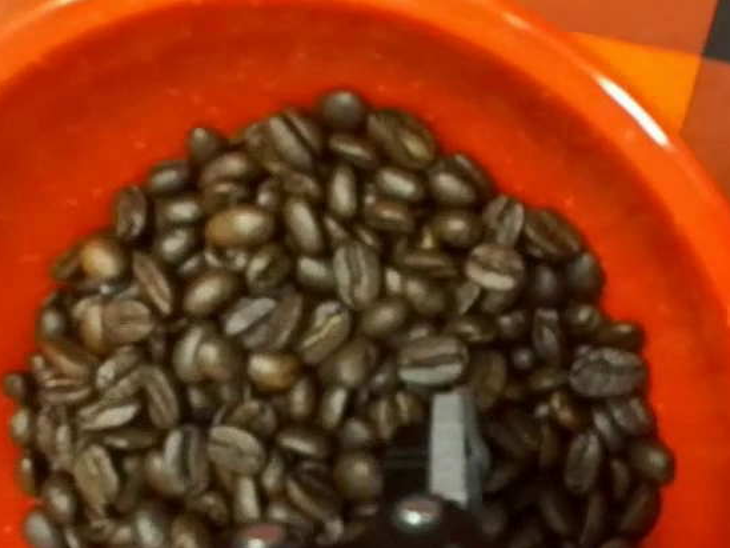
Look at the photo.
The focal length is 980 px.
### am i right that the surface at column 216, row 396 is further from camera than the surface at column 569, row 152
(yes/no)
yes

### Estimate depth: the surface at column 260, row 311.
about 17.9 cm

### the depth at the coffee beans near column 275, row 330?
about 17.7 cm

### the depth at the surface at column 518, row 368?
about 17.1 cm

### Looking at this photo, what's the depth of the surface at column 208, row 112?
about 18.1 cm

